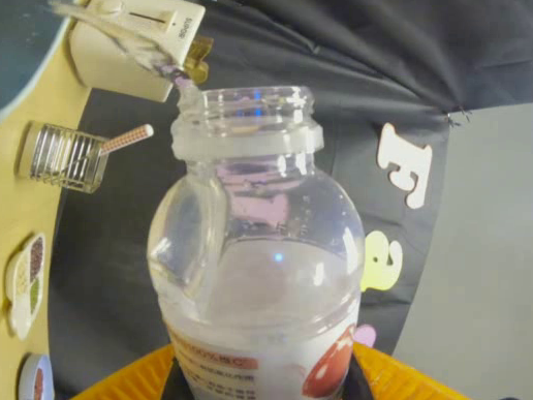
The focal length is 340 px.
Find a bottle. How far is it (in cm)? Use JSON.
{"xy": [257, 278], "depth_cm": 8.0}
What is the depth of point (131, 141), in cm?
31.5
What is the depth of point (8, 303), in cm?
30.1
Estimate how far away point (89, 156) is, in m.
0.338
